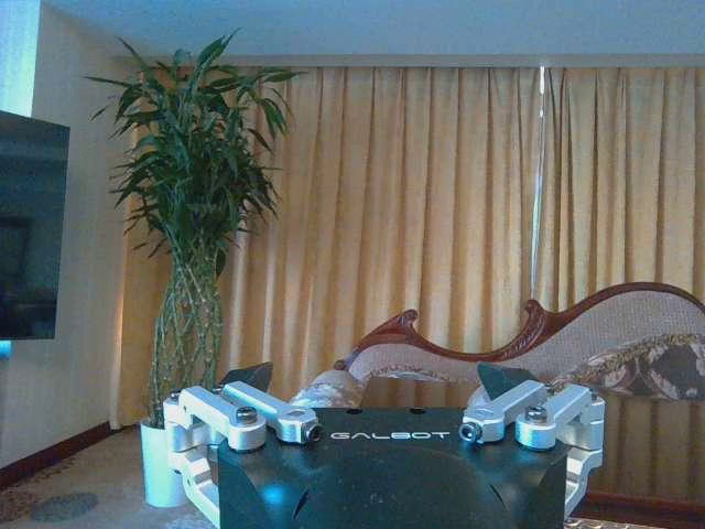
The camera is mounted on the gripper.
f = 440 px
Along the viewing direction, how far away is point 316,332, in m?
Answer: about 2.63 meters
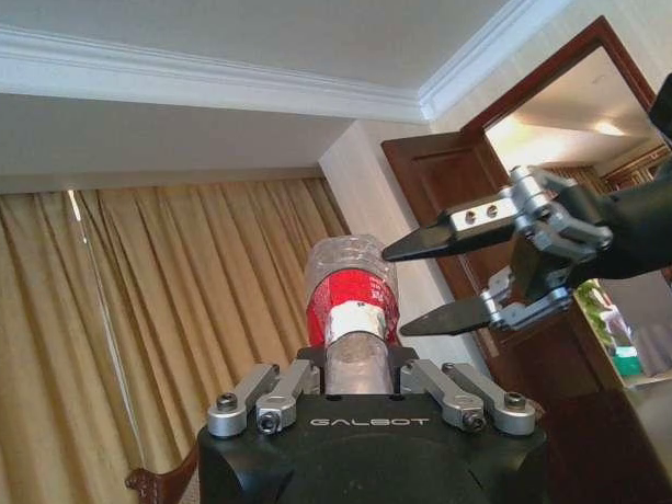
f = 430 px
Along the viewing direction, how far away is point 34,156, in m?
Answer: about 1.79 meters
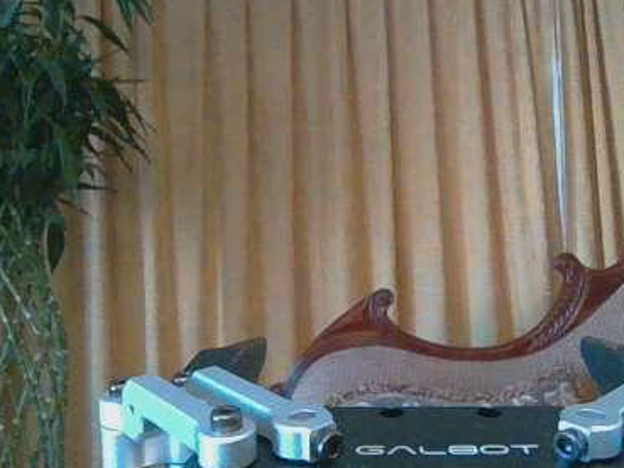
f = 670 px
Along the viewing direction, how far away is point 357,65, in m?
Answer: about 2.49 meters
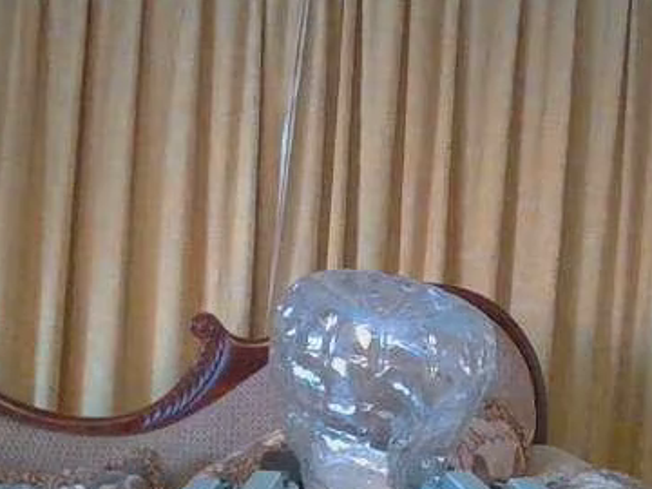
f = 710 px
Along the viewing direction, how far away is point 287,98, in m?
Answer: about 2.20 meters
